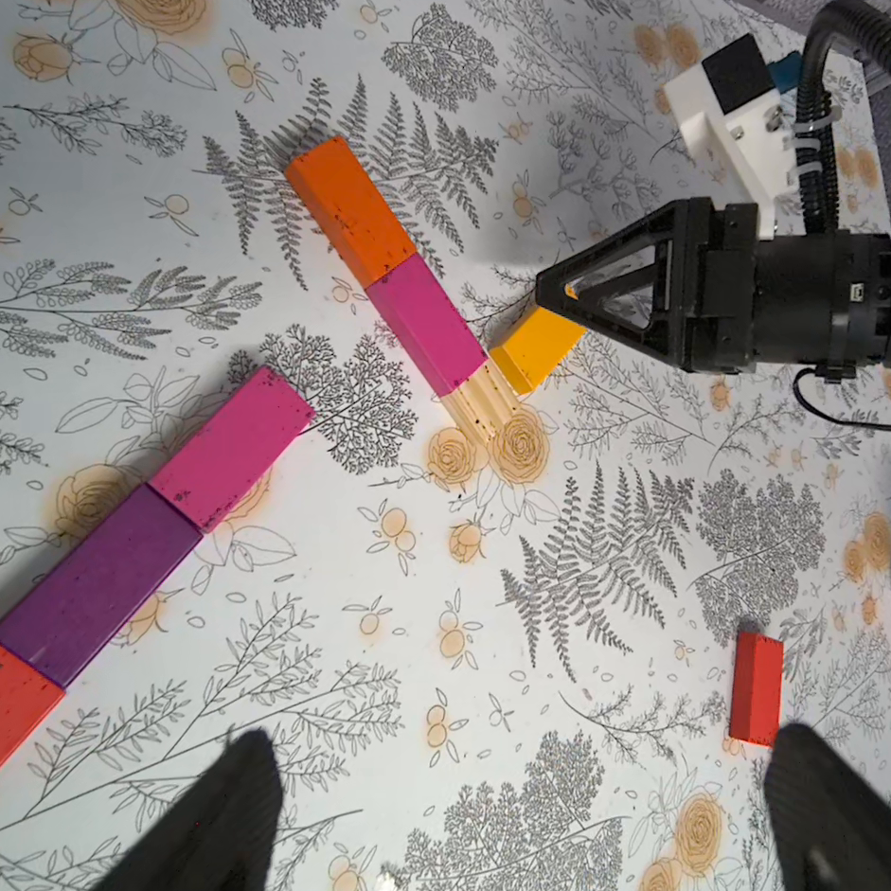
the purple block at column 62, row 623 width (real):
28 millimeters
